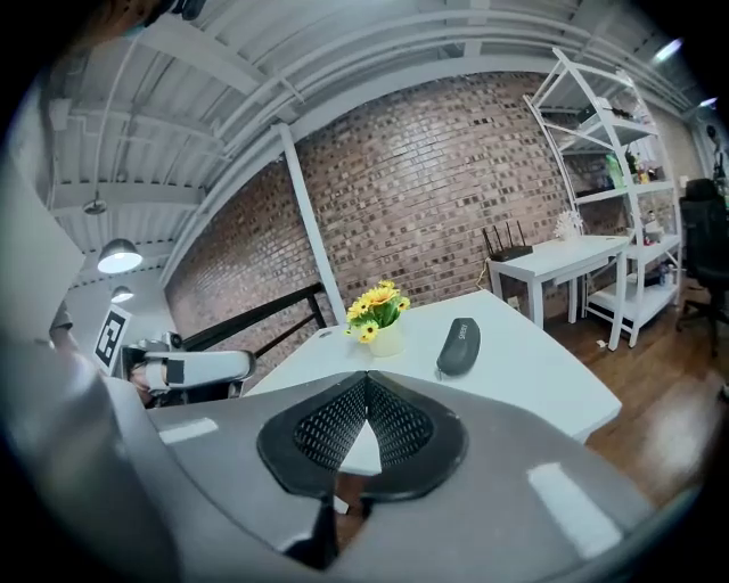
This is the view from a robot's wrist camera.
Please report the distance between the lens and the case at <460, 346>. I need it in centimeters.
about 27.9 cm
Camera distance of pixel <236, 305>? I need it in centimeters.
about 199.2 cm
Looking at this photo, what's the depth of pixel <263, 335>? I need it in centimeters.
about 193.9 cm
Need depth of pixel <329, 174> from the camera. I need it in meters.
about 1.285 m
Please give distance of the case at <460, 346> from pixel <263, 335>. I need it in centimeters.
about 226.2 cm
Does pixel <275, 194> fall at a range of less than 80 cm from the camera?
no
